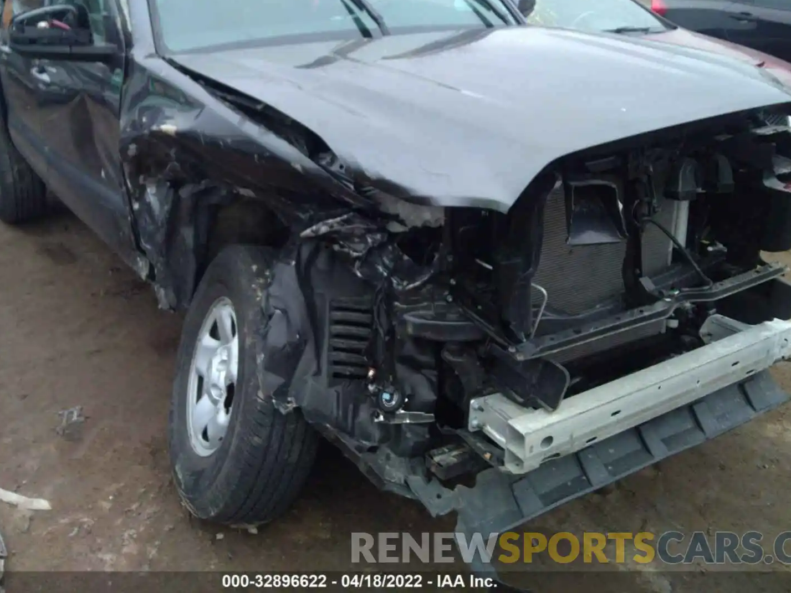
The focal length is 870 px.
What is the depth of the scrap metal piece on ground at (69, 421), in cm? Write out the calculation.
Edge pixels: (75, 406), (74, 440)
Real size ≈ 13.5 cm
Apparent size = √((75 - 74)² + (440 - 406)²) = 34 px
Distance = focal length · real size / apparent size = 870 · 13.5 / 34 = 345.4 cm
